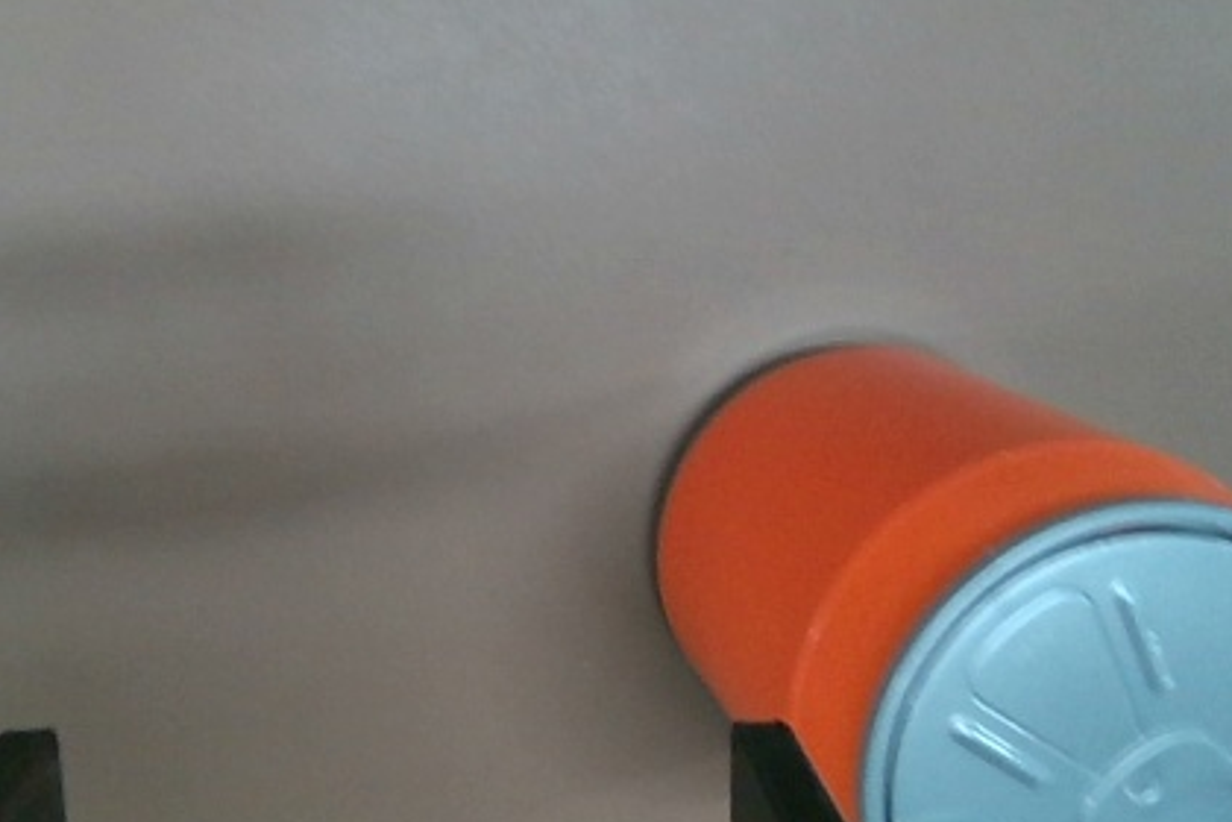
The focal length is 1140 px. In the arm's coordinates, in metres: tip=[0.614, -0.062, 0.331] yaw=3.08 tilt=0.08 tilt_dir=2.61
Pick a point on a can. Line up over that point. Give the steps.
Can: pixel (1069, 676)
Where the gripper would land: (382, 348)
Offset right in the picture ≈ 0.193 m
Offset up in the picture ≈ -0.067 m
Picture right, in the arm's axes = (cos(yaw), sin(yaw)) = (cos(3.08), sin(3.08)) = (-0.998, 0.062)
Picture up, in the arm's axes = (-sin(yaw), cos(yaw)) = (-0.062, -0.998)
Move = offset right * picture right + offset up * picture up = 0.193 * (-0.998, 0.062) + (-0.067) * (-0.062, -0.998) = (-0.188, 0.079) m
Target = tip + move = (0.614, -0.062) + (-0.188, 0.079) = (0.426, 0.017) m
Distance to move = sqrt((-0.188)^2 + 0.079^2) = 0.204 m
Lined up already (within 0.02 m)? 0.204 >= 0.02, so no
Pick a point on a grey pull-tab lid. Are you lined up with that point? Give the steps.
Grey pull-tab lid: pixel (1142, 720)
Where the gripper would land: (382, 348)
Offset right in the picture ≈ 0.216 m
Offset up in the picture ≈ -0.082 m
Picture right, in the arm's axes = (cos(yaw), sin(yaw)) = (cos(3.08), sin(3.08)) = (-0.998, 0.062)
Picture up, in the arm's axes = (-sin(yaw), cos(yaw)) = (-0.062, -0.998)
Move = offset right * picture right + offset up * picture up = 0.216 * (-0.998, 0.062) + (-0.082) * (-0.062, -0.998) = (-0.210, 0.095) m
Target = tip + move = (0.614, -0.062) + (-0.210, 0.095) = (0.404, 0.033) m
Distance to move = sqrt((-0.210)^2 + 0.095^2) = 0.230 m
Lined up (within 0.02 m)? 0.230 >= 0.02, so no
